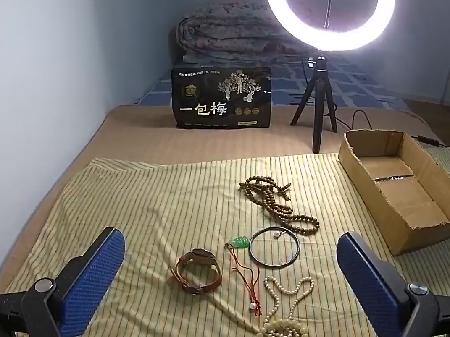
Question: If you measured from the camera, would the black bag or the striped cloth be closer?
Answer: the striped cloth

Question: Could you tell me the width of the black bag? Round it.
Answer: 0.15 metres

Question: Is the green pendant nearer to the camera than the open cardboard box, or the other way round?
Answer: the green pendant

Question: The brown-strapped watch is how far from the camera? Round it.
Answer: 0.32 metres

